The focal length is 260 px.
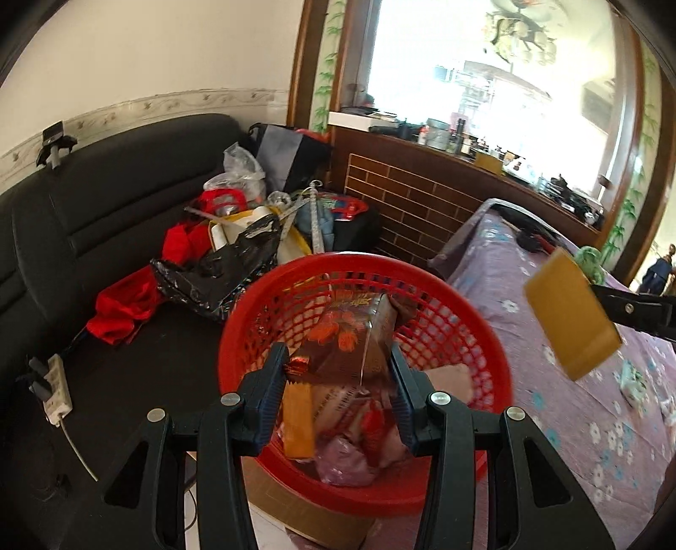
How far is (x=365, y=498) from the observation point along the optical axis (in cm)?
8.9

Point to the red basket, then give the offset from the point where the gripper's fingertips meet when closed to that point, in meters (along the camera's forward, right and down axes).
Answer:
(473,322), offset (0.070, 0.119, 0.000)

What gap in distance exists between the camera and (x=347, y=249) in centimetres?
86.1

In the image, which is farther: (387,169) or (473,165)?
(387,169)

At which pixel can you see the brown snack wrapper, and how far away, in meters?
(351, 339), 0.099 meters

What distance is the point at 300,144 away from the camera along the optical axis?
86.6 cm

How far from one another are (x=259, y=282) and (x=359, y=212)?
0.80 metres

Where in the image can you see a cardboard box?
(296, 504)

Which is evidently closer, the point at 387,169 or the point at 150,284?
the point at 150,284

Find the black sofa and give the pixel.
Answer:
(85, 220)

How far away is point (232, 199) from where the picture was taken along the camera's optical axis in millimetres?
761

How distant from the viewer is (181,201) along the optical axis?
0.77 meters

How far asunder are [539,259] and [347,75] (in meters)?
1.05

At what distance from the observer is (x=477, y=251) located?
1.403 feet

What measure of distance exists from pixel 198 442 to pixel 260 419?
0.02m

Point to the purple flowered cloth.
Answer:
(562, 406)

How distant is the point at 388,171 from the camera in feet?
3.12

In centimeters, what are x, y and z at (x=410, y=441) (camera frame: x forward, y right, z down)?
(6.7, 2.3, 5.0)

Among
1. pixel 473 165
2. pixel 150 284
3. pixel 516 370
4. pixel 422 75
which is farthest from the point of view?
pixel 422 75

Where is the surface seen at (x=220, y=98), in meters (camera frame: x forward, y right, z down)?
(0.919, -0.554, -0.872)

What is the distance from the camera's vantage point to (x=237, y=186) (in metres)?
0.78

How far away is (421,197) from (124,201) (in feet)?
3.42
